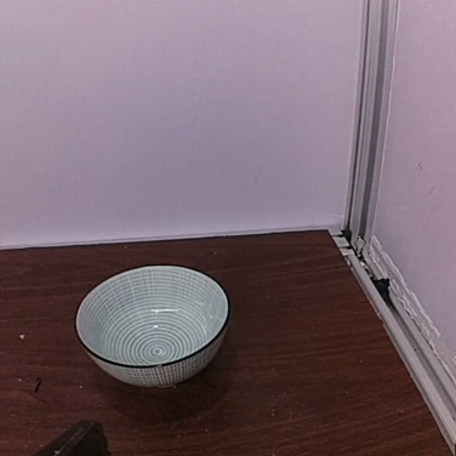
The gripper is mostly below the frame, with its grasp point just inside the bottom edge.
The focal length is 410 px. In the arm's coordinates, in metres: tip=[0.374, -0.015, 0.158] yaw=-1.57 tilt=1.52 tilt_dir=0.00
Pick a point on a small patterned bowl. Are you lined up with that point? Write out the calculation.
Small patterned bowl: pixel (150, 324)
Going straight down, the gripper lands: below the picture
Gap right in the picture: about -0.098 m
Gap up in the picture: about 0.181 m
Picture right, in the arm's axes = (cos(yaw), sin(yaw)) = (cos(-1.57), sin(-1.57)) = (0.001, -1.000)
Picture up, in the arm's axes = (-sin(yaw), cos(yaw)) = (1.000, 0.001)
Move = gap right * picture right + gap up * picture up = -0.098 * (0.001, -1.000) + 0.181 * (1.000, 0.001) = (0.181, 0.098) m
Target = tip + move = (0.374, -0.015) + (0.181, 0.098) = (0.555, 0.083) m
Distance to move = sqrt(0.181^2 + 0.098^2) = 0.206 m
Lined up (within 0.02 m)? 0.206 >= 0.02, so no
